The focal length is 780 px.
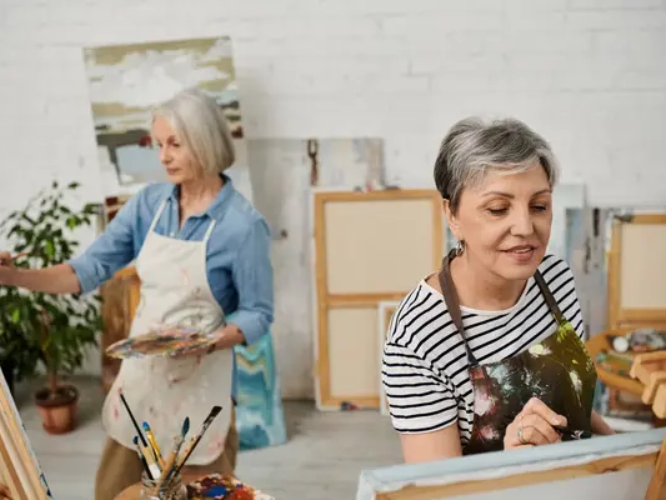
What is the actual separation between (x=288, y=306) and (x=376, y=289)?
487 millimetres

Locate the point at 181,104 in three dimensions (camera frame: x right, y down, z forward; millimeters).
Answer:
(-445, -429, 2298)

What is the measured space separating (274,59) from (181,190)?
1.61 m

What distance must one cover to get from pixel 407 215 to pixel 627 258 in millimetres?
1069

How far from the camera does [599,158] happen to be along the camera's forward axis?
12.5 feet

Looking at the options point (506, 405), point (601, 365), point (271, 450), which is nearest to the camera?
point (506, 405)

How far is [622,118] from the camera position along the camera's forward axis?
3769mm

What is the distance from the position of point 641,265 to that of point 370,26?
5.68 ft

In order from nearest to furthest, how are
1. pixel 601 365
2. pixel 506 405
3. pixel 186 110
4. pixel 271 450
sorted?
pixel 506 405 < pixel 186 110 < pixel 601 365 < pixel 271 450

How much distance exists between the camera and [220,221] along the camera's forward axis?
2.29 m

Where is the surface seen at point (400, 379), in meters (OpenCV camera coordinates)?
(0.11, 0.22, 1.32)

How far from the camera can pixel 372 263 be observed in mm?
3879

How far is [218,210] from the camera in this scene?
2296mm

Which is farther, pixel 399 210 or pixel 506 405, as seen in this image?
pixel 399 210

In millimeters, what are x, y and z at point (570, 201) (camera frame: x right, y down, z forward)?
(1149, -233, 3780)

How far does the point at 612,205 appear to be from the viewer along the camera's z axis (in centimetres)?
383

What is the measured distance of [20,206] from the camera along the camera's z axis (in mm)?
4102

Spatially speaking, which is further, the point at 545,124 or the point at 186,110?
the point at 545,124

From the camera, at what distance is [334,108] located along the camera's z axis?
383 centimetres

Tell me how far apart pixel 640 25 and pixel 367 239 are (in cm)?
163

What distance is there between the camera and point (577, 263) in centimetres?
379

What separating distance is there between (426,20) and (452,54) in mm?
203
